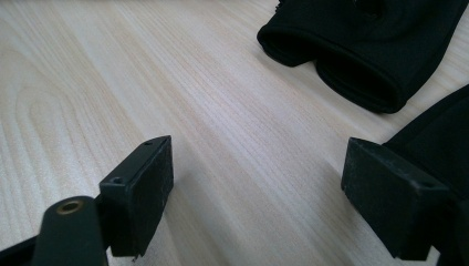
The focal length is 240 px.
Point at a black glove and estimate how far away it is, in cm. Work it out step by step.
Position in the image: (376, 41)
Opposite edges: (270, 56), (443, 56)
Size in the image = 443 - 270 = 173 px
Physical size ≈ 9.0 cm
Depth = focal length · physical size / size in the image = 240 · 9.0 / 173 = 12.5 cm
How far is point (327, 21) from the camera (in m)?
0.124
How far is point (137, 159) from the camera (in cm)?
7.1
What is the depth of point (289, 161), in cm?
11.1
